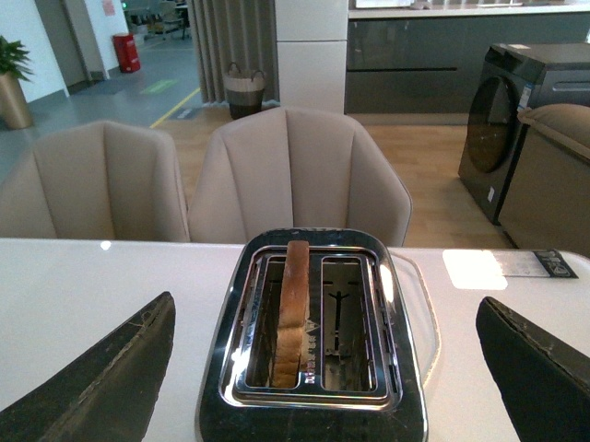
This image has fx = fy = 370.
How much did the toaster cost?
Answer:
I can't tell what the toaster cost from this photo.
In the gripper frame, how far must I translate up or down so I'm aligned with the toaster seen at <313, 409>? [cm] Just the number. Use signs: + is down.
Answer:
14.6
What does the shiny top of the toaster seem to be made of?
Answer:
It seems to be made of polished metal.
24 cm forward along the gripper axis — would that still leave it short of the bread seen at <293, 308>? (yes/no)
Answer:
No.
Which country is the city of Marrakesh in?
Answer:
Marrakesh is in Morocco.
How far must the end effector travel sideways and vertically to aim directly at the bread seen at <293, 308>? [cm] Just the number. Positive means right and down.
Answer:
-0.9, 11.7
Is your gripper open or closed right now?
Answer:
It's open.
